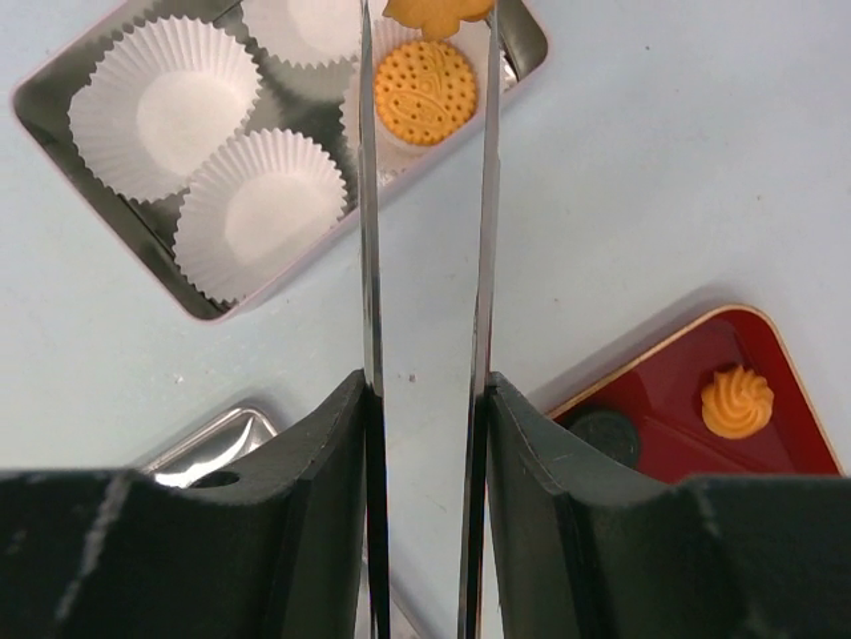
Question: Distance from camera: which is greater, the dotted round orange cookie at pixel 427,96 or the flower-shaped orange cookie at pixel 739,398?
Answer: Looks like the flower-shaped orange cookie.

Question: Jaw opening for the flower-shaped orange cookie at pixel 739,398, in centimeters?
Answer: 3.7 centimeters, roughly.

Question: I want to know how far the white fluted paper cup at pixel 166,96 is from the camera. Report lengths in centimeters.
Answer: Estimated at 23.7 centimeters.

